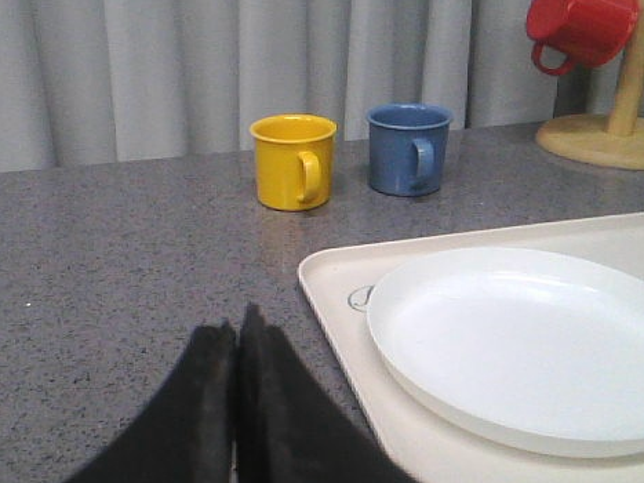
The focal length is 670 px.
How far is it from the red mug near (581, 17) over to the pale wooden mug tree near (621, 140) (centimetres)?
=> That's roughly 14.8 centimetres.
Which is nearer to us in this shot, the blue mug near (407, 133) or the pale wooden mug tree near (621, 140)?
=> Looks like the blue mug.
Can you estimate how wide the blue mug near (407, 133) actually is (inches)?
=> Just about 2.6 inches.
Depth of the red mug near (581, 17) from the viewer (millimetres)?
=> The camera is 615 millimetres from the red mug near (581, 17).
